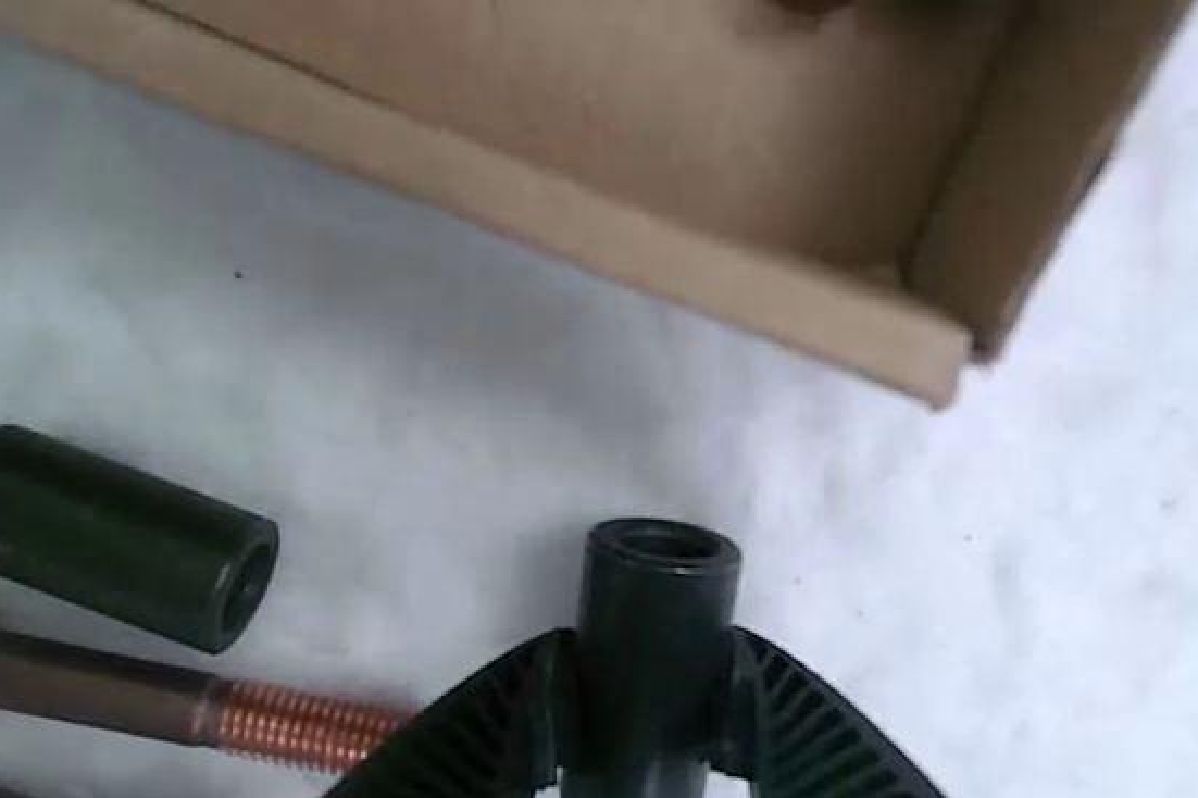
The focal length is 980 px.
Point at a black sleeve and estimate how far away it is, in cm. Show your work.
Position in the image: (659, 577)
Endpoints: (580, 667), (724, 692)
Span in the image = sqrt((724 - 580)^2 + (692 - 667)^2) = 146 px
Physical span ≈ 1.7 cm
Distance from the camera = focal length * physical span / span in the image = 980 * 1.7 / 146 = 11.4 cm
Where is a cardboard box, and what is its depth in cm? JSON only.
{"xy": [609, 229], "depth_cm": 7.1}
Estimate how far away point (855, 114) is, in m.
0.109
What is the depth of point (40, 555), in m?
0.111
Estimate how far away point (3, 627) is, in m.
0.130
